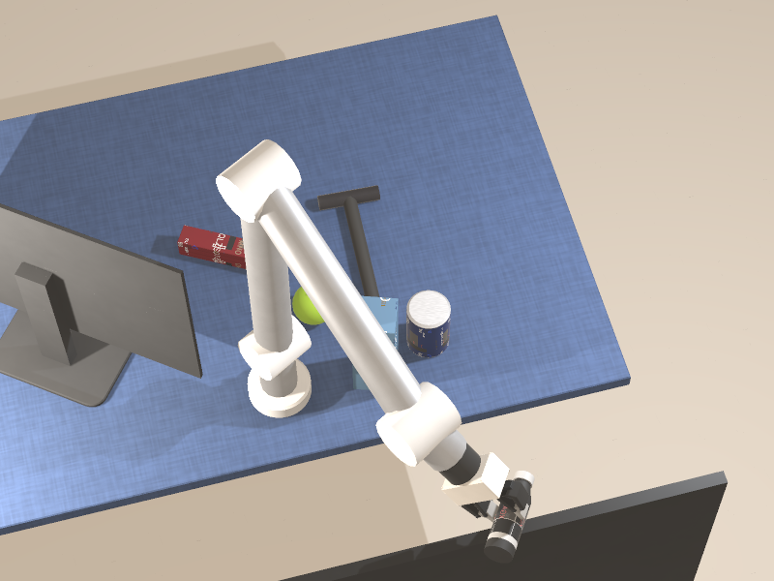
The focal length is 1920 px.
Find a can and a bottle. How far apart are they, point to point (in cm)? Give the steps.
Can: pixel (428, 323), depth ≈ 319.5 cm
Bottle: pixel (508, 526), depth ≈ 274.5 cm
Difference in the image plane ≈ 30.1 cm
Depth difference = 319.5 - 274.5 = 45.0 cm
Straight-line distance = √(difference in the image plane² + depth difference²) = √(30.1² + 45.0²) = 54.1 cm
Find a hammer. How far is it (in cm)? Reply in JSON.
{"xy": [356, 229], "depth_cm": 339.0}
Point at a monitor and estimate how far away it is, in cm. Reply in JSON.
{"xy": [86, 310], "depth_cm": 312.0}
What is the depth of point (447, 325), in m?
3.224
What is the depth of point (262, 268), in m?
2.844
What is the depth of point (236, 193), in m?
2.658
